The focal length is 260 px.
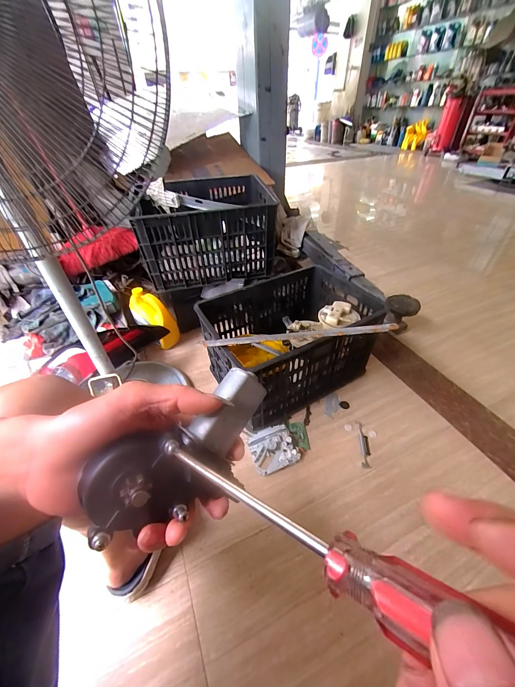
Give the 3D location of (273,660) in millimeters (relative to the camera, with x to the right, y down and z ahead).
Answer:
(29, 562, 469)

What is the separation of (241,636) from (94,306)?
0.972 m

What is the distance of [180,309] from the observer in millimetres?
1077

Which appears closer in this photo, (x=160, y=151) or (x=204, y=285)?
(x=160, y=151)

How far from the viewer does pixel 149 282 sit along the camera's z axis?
127.6 centimetres

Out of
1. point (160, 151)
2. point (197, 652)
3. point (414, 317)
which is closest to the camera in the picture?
point (160, 151)

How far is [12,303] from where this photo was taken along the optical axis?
3.246ft

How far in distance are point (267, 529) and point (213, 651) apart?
20.9cm

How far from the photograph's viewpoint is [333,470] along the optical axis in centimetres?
70.5

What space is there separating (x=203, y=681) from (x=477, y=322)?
1.415 m

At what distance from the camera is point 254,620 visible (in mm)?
502

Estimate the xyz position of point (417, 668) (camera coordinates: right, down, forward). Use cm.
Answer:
(5.1, 10.3, 8.3)

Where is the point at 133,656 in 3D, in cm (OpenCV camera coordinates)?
(-22.4, 56.5, 47.6)

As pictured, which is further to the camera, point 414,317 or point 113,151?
point 414,317

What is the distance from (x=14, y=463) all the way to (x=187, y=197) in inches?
37.13

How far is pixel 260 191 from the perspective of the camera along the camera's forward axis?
1033 millimetres

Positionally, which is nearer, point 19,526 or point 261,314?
point 19,526

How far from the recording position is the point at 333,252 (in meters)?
1.421

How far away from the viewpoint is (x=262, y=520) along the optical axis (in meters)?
0.618

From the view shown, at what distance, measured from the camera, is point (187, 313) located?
3.604 feet

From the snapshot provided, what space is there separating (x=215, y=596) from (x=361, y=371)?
70.1cm

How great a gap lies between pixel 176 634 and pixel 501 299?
1693 millimetres

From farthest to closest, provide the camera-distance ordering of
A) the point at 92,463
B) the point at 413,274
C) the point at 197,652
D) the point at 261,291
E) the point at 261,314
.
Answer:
1. the point at 413,274
2. the point at 261,314
3. the point at 261,291
4. the point at 197,652
5. the point at 92,463
